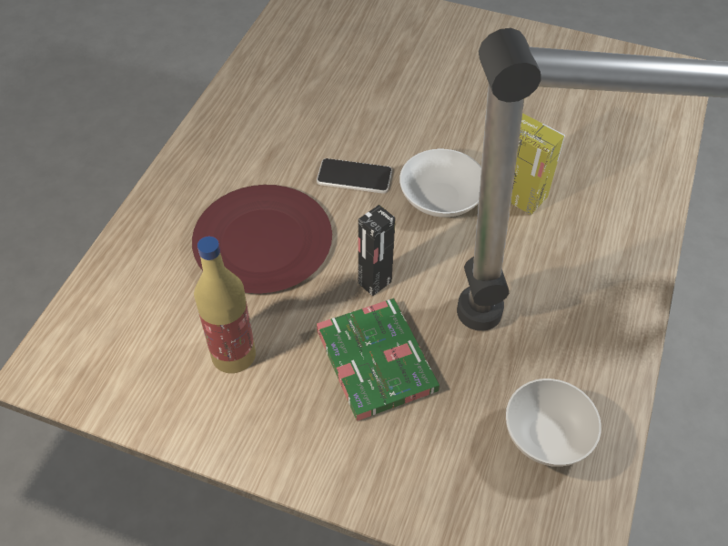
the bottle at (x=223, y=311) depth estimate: 124 cm
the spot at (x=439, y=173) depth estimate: 165 cm
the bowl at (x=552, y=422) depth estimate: 133 cm
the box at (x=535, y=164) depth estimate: 150 cm
